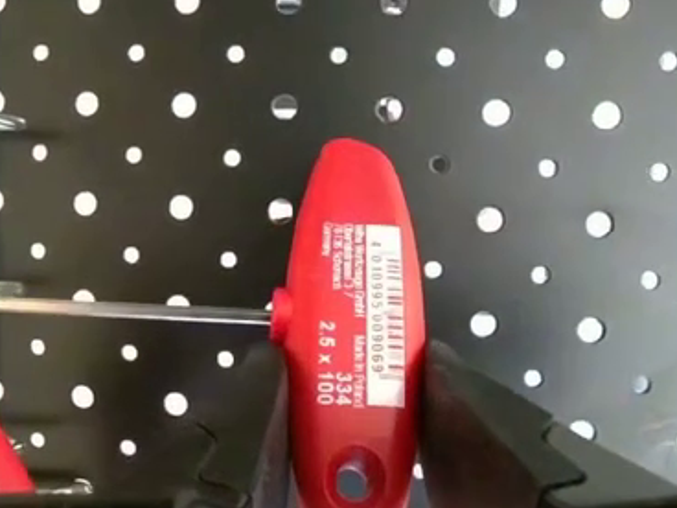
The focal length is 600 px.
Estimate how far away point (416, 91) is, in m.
0.14
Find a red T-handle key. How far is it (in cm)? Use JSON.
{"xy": [346, 352], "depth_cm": 9.7}
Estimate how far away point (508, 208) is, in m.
0.14
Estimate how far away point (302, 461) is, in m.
0.09
